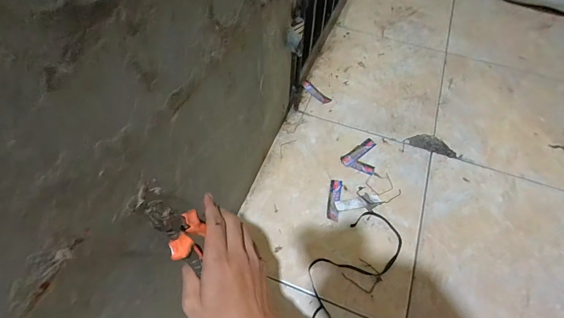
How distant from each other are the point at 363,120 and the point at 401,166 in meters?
0.15

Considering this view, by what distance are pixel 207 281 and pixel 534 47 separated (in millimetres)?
1203

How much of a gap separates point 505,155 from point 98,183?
2.711 feet

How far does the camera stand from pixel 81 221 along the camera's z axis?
9.49 inches

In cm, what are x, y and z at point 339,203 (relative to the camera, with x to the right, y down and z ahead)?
(11.7, 9.1, 65.6)

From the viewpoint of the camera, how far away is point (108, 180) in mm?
258

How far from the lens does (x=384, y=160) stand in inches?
28.23

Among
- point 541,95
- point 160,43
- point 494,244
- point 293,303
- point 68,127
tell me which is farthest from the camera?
point 541,95

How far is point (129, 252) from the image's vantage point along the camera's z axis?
31.6cm

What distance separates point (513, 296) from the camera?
1.841ft

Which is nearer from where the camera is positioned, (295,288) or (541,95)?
(295,288)

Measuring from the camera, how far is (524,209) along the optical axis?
663 mm

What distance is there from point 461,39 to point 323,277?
896 millimetres

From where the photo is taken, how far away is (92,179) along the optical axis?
0.789 feet

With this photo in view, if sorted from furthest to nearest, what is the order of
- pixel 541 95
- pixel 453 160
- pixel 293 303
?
pixel 541 95
pixel 453 160
pixel 293 303

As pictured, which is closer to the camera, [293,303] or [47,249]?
[47,249]

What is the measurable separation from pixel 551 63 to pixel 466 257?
73.7cm

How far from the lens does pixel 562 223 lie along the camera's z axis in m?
0.64

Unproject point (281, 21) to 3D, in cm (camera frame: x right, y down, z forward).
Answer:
(0.0, -22.0, 51.5)

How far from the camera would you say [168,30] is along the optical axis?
26.4 centimetres

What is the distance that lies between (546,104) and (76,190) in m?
1.03

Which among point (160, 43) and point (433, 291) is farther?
point (433, 291)

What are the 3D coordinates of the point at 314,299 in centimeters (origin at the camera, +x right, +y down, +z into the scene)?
(5.5, 24.1, 55.1)
